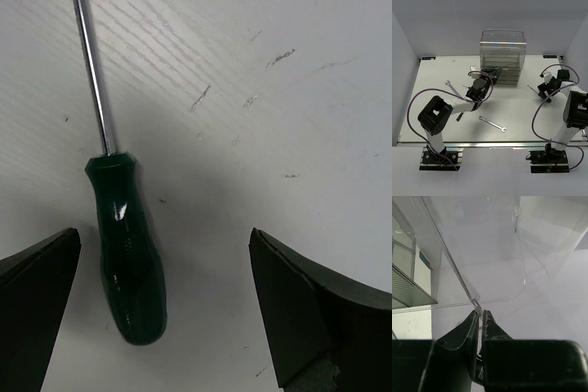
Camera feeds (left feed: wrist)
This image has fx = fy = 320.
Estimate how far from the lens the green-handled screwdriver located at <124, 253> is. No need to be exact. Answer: Approximately 15 cm.
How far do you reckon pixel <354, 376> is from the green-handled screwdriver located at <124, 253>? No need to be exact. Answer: Approximately 10 cm.
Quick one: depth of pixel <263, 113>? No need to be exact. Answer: Approximately 16 cm.
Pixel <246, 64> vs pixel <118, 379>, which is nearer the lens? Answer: Pixel <246, 64>.
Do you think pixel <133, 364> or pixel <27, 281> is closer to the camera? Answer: Pixel <27, 281>.
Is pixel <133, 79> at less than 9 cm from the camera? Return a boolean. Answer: False
